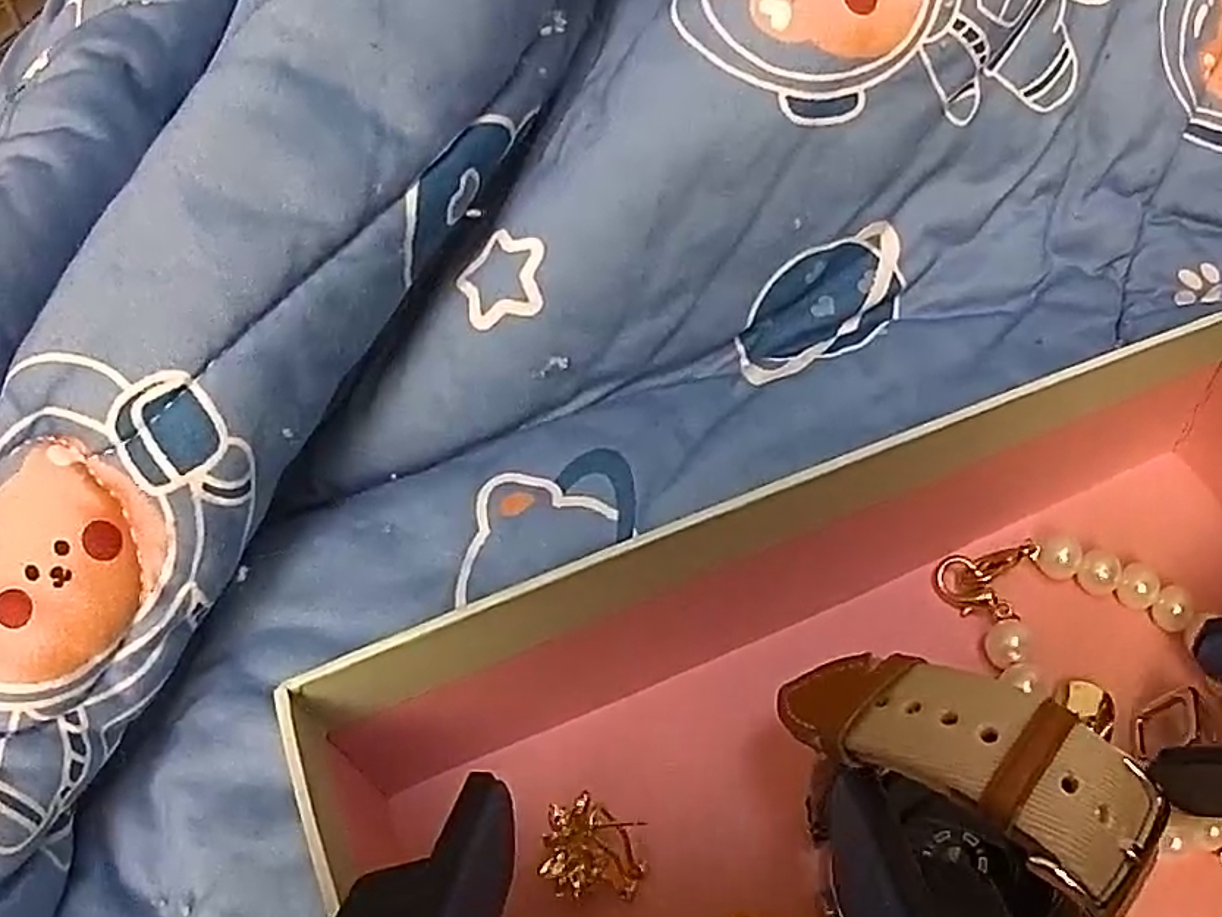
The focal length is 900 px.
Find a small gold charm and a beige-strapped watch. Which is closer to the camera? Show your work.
Small gold charm: at (591, 851), depth ≈ 15.2 cm
Beige-strapped watch: at (990, 746), depth ≈ 10.2 cm
Depths: 10.2 < 15.2
Answer: beige-strapped watch
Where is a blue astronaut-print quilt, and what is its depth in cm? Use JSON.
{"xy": [674, 37], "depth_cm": 17.3}
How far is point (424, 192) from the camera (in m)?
0.157
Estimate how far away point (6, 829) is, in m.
0.114
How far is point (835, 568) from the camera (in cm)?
16.3
